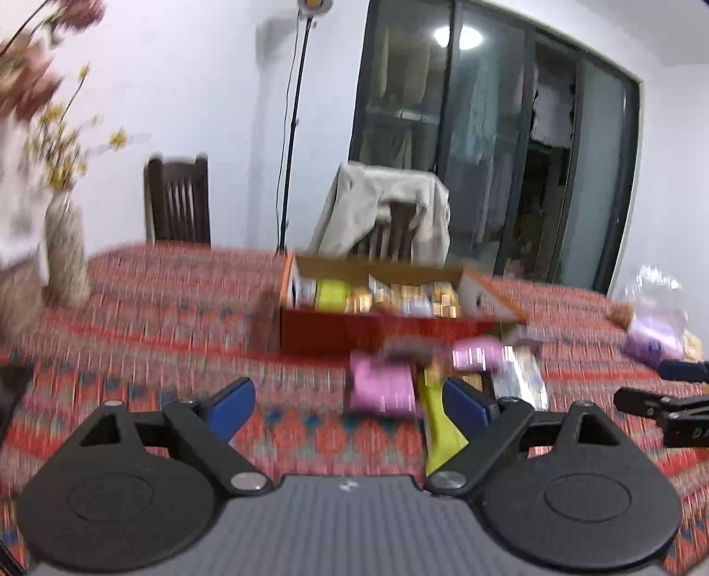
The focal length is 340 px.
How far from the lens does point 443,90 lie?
1.89 metres

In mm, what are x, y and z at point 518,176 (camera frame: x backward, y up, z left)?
(-2048, 764, -1117)

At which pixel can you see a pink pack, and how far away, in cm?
[383, 389], 32.2 cm

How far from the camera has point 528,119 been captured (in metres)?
1.90

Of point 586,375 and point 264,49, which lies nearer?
point 586,375

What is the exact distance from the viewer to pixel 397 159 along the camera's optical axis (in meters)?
2.29

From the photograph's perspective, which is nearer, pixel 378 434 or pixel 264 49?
pixel 378 434

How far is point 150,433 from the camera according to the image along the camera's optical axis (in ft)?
0.25

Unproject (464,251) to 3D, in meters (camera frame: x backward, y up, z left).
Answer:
(-2.787, 0.317, -0.936)

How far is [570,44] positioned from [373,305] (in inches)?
106.13

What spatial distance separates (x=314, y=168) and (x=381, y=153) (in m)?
0.62

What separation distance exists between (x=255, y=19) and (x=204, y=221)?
3.806ft

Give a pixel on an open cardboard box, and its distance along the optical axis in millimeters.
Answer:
(344, 336), 383 millimeters

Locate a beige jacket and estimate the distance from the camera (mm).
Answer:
(385, 208), 1390 mm

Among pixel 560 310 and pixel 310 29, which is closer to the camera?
pixel 560 310

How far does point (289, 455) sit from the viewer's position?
0.25 metres

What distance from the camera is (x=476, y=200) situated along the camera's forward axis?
259.4 centimetres

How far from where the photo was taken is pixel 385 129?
2213 millimetres

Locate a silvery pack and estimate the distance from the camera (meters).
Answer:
(522,377), 0.323 meters

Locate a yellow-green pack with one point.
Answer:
(442, 428)

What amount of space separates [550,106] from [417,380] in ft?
10.54

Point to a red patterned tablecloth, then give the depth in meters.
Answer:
(170, 314), 0.439 meters

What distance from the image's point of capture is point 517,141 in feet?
6.48
